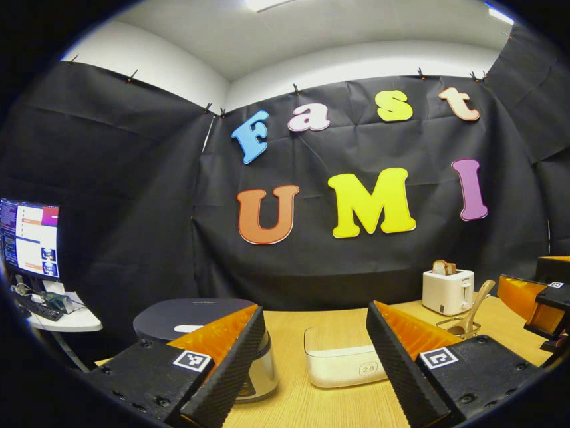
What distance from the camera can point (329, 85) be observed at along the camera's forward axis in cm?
91.9

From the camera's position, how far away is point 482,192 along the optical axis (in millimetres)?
530

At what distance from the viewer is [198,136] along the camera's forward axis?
1.132 m

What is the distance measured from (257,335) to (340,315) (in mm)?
685

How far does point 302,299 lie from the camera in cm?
78.1

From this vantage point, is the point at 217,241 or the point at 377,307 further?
the point at 217,241

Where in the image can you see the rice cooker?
[197,329]

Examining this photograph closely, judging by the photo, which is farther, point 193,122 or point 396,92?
point 193,122

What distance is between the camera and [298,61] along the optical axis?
1.395 metres

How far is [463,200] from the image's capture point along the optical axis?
560 mm

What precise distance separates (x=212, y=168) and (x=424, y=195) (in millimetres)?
1037

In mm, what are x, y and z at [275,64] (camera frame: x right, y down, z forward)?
(-160, -1559, 1491)

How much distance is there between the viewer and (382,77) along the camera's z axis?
785 mm

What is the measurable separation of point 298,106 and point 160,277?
118.9 cm

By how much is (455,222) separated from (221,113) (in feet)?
4.904

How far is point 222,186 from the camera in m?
1.045

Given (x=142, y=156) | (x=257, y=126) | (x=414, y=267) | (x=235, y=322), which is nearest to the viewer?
(x=235, y=322)

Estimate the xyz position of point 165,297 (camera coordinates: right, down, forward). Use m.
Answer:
(-0.598, 0.441, 0.829)
